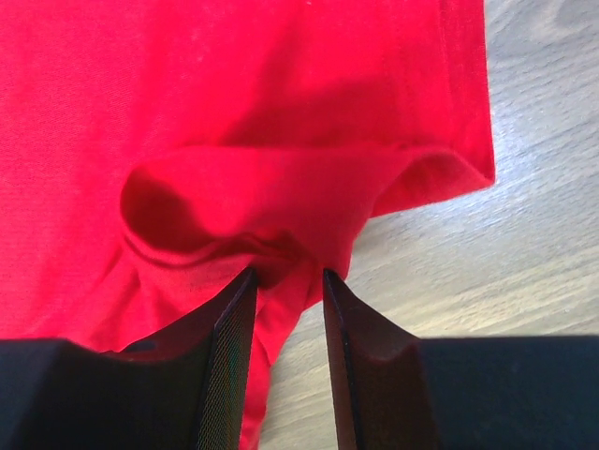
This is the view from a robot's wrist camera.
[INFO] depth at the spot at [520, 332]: 16.9 centimetres
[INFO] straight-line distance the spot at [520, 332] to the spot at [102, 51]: 21.1 centimetres
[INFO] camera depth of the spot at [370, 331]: 8.4 centimetres
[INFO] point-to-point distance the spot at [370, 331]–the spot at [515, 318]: 11.7 centimetres
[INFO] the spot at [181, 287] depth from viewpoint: 16.1 centimetres
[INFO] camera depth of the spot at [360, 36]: 12.3 centimetres
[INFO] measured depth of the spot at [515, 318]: 16.6 centimetres
